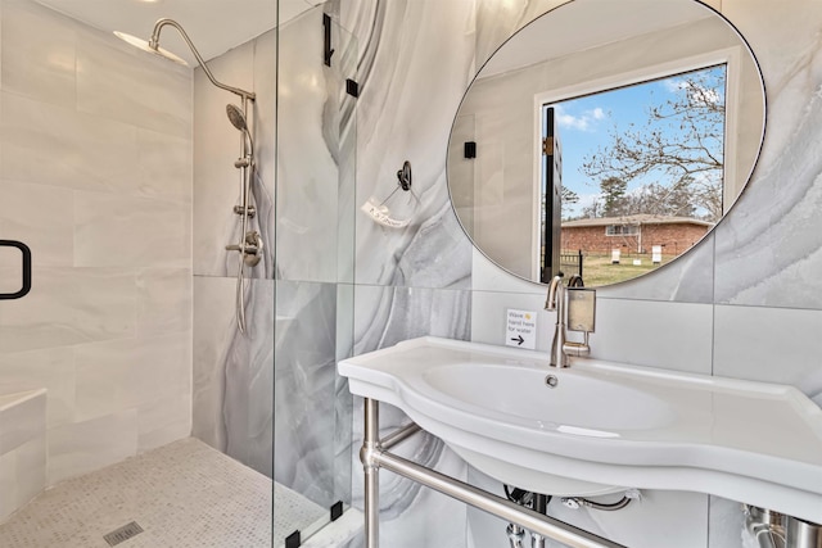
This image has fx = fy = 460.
How long is the sink basin at [551, 399], measured along its longest visible side? (Unit: feet) Leave out the unit. -> 1.7
How long is the chrome shower fixture at [243, 162] please? (Unit: feet) Leave out the unit. -> 4.3
Please report the distance between the lens and the sink basin at [551, 399]. (Unit: feet) Leave out the unit. -> 3.2
